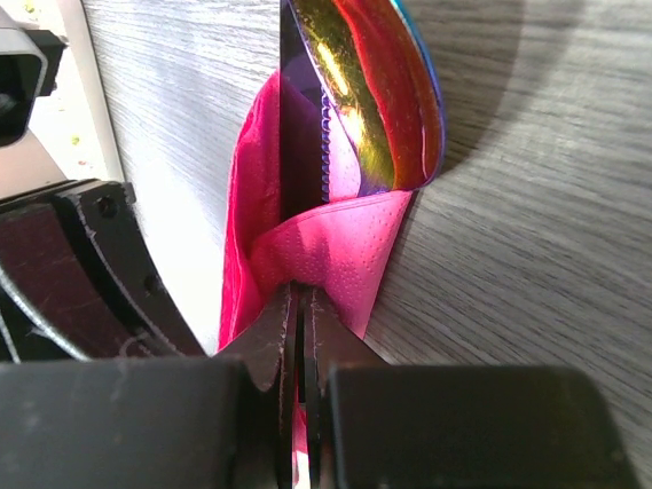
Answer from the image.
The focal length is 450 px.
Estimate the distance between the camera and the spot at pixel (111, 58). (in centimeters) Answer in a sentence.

The camera sees the spot at pixel (111, 58) at a depth of 26.8 centimetres.

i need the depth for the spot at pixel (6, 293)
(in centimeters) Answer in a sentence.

Measured from the camera, the spot at pixel (6, 293) is 13.4 centimetres away.

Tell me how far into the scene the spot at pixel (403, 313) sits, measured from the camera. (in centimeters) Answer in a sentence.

The camera depth at the spot at pixel (403, 313) is 12.1 centimetres.

